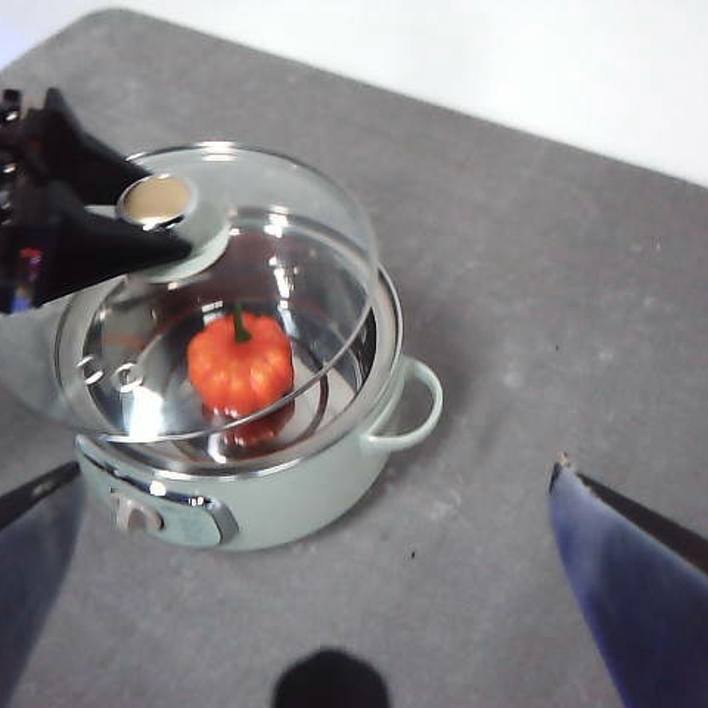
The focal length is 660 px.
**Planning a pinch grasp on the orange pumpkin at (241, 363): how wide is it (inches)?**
3.0

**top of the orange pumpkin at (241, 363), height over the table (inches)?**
4.6

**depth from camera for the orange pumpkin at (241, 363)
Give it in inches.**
18.4

